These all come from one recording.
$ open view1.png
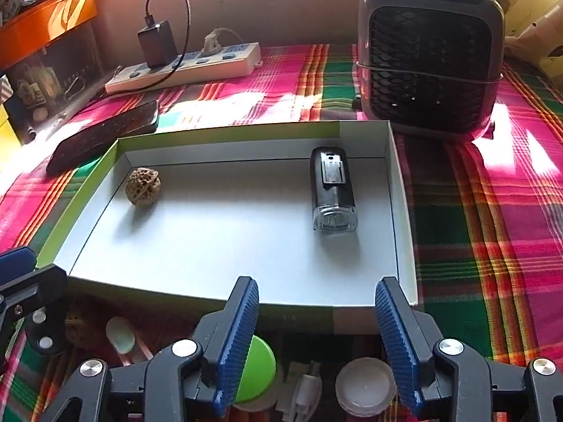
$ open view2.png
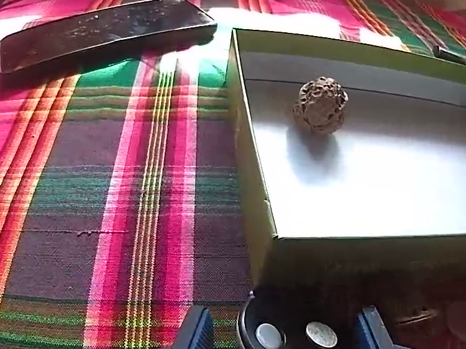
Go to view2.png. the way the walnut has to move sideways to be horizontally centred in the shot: left.
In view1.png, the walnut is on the left.
